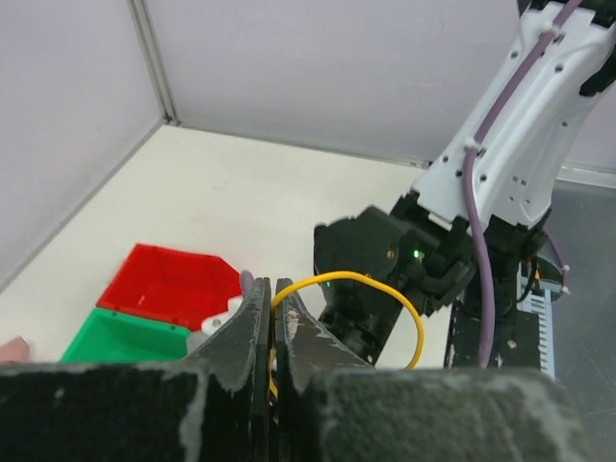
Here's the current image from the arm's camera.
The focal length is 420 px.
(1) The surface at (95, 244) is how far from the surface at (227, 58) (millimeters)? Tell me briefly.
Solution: roughly 482 millimeters
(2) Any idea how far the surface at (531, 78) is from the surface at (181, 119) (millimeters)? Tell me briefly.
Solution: Straight line: 904 millimeters.
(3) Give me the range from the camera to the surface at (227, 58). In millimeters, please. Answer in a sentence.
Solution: It's about 893 millimeters away.
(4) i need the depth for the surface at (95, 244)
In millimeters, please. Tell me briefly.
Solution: 728 millimeters or so.
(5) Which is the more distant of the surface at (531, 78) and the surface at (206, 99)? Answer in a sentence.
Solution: It's the surface at (206, 99).
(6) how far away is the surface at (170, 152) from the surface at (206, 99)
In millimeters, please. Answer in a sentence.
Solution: It's about 173 millimeters.
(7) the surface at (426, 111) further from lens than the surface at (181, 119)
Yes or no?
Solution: No.
